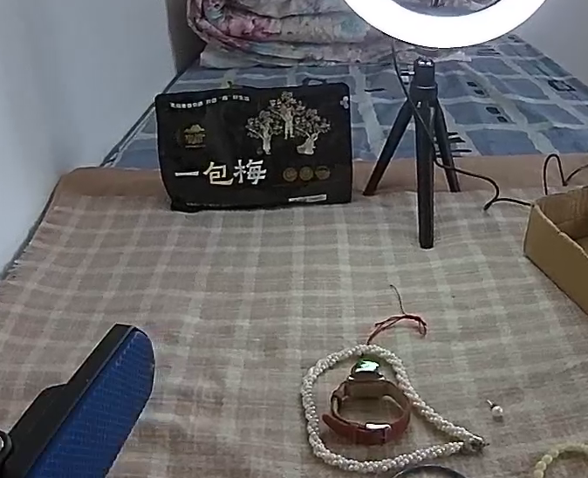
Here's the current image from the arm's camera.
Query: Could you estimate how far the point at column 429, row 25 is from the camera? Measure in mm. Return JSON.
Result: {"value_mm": 513}
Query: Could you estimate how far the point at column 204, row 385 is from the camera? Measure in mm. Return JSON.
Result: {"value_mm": 425}
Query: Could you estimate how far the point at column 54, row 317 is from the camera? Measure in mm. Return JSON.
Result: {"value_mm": 497}
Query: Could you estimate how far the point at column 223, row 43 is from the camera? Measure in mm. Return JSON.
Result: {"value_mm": 1234}
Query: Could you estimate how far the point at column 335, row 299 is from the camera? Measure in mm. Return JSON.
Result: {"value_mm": 512}
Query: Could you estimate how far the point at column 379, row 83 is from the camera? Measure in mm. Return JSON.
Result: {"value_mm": 1139}
